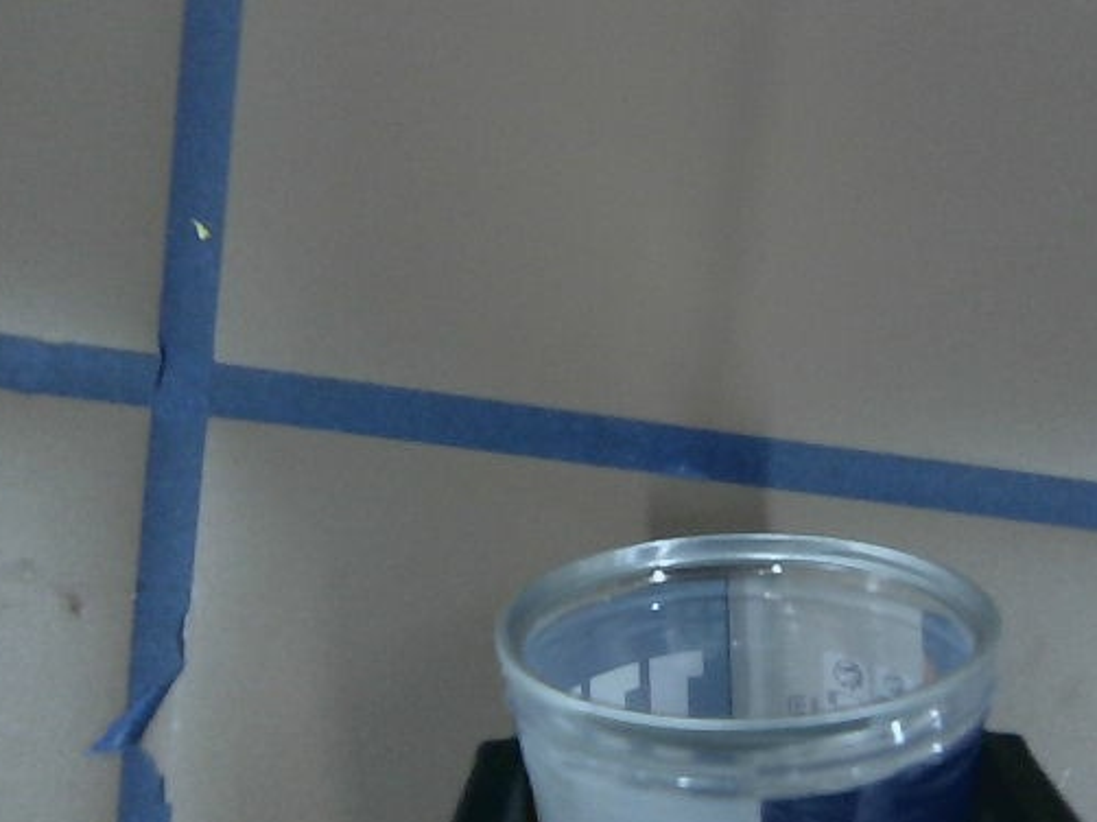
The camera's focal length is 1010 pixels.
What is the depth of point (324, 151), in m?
0.184
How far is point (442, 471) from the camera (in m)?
0.191
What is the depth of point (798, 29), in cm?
19.0
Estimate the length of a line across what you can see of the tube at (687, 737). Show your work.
Real size: about 6.2 cm
Opposite edges: (518, 737), (977, 737)
Size in pixels = 977 - 518 = 459 px
